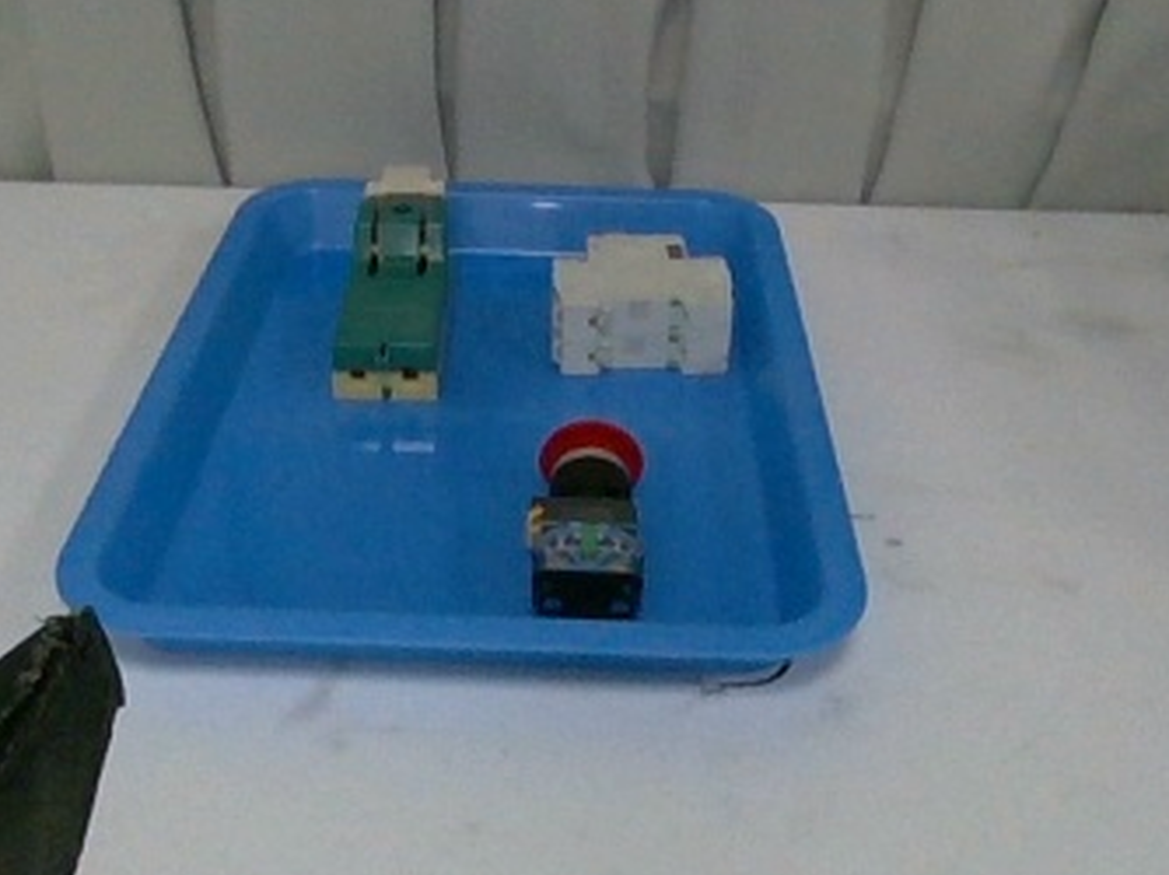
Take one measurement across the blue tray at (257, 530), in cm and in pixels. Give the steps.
True size ≈ 26.4 cm
Edges: (137, 402), (832, 442)
Apparent size = sqrt((832 - 137)^2 + (442 - 402)^2) = 696 px
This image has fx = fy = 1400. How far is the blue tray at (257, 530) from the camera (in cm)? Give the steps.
Distance = focal length * true size / apparent size = 1400 * 26.4 / 696 = 53.1 cm
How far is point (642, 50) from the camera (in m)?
0.70
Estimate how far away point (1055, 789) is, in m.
0.42
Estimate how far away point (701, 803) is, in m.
0.41
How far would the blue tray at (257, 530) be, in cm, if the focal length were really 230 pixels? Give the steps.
Distance = focal length * true size / apparent size = 230 * 26.4 / 696 = 8.7 cm
